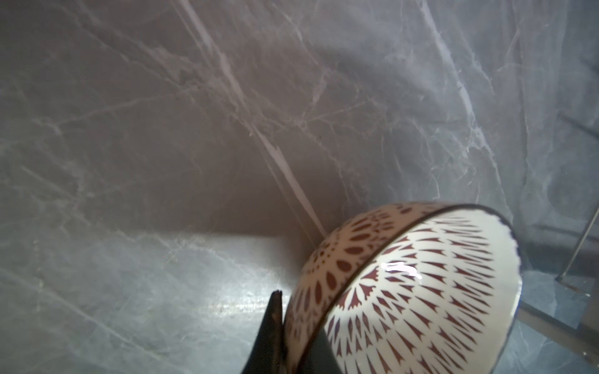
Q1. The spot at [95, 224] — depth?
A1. Looks like 9.7 cm.

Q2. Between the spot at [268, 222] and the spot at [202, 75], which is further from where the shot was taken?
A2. The farther one is the spot at [268, 222].

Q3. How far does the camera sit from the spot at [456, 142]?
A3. Maybe 14.4 cm.

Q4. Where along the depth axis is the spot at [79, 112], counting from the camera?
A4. Maybe 8.9 cm.

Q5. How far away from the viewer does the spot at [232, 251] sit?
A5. It's 11.6 cm away.

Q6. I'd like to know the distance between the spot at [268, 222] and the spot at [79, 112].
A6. I'd say 9.6 cm.

